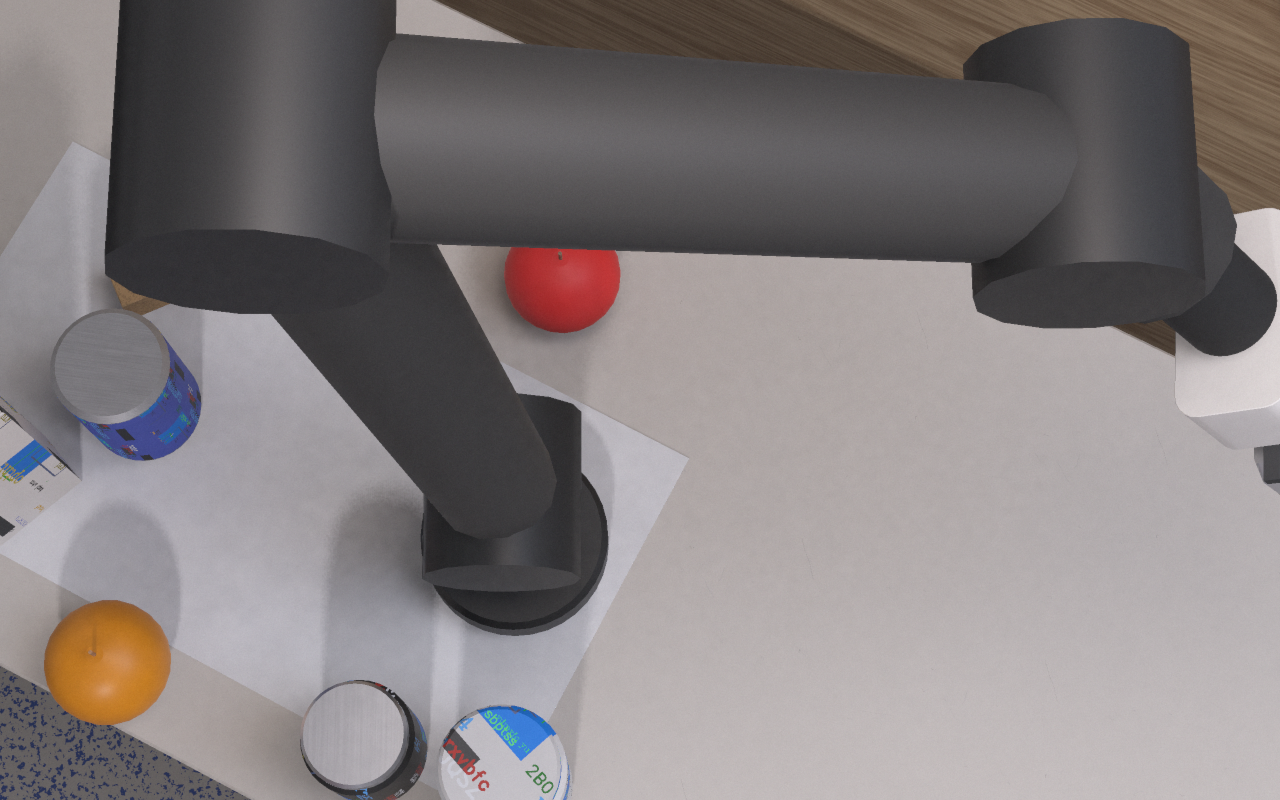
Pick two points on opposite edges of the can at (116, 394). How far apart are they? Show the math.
True size ≈ 7.1 cm
Edges: (85, 426), (168, 343)
Apparent size = sqrt((168 - 85)^2 + (426 - 343)^2) = 117 px
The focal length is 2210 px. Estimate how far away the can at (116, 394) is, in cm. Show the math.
Depth = focal length * true size / apparent size = 2210 * 7.1 / 117 = 134.1 cm
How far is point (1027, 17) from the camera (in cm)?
150.7
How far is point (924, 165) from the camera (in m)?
0.808
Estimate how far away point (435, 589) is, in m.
1.426
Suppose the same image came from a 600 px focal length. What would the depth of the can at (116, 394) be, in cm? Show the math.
Depth = focal length * true size / apparent size = 600 * 7.1 / 117 = 36.4 cm
